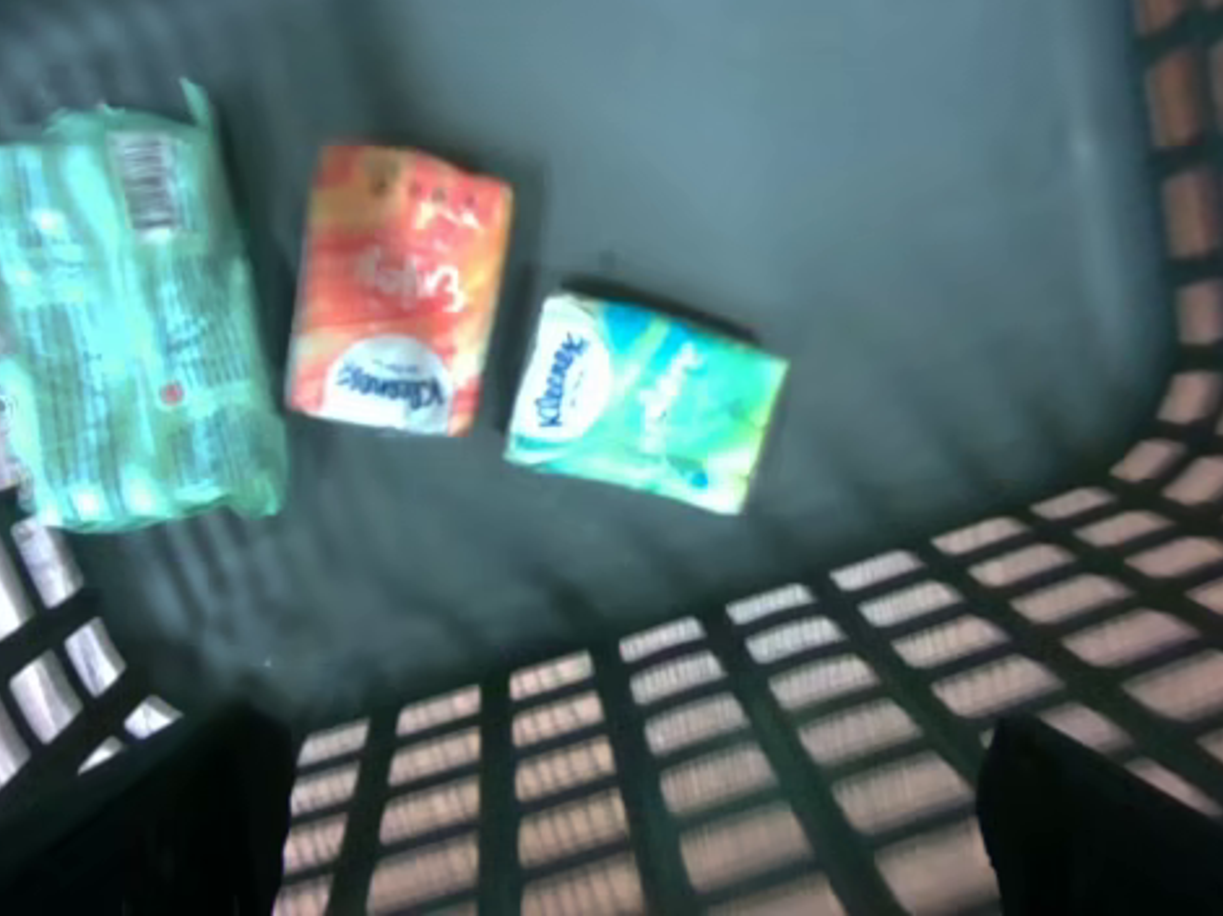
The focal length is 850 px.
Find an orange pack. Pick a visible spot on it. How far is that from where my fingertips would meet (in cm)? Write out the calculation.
Where the fingertips would meet: at (619, 750), depth ≈ 9.5 cm
Orange pack: at (407, 217), depth ≈ 23.6 cm
Forward = object depth − fingertip depth = 23.6 − 9.5 = 14.1 cm
Right of the fingertips ≈ -6.1 cm
Down from the fingertips ≈ -9.9 cm
Total distance = √(forward² + right² + down²) = √(14.1² + (-6.1)² + (-9.9)²) = 18.3 cm
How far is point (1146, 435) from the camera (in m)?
0.280
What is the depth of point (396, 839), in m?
0.210
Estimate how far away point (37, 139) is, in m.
0.226
